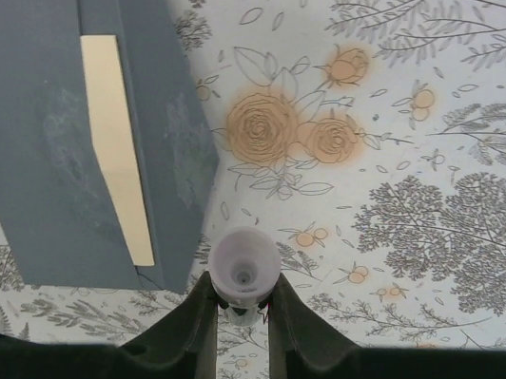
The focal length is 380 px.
Q: Tell me how wide the small white cap at (x=243, y=263) is.
A: 2.1 centimetres
Q: Could you estimate how far the small white cap at (x=243, y=263) is from the camera?
Options: 10.2 centimetres | 19.4 centimetres
A: 10.2 centimetres
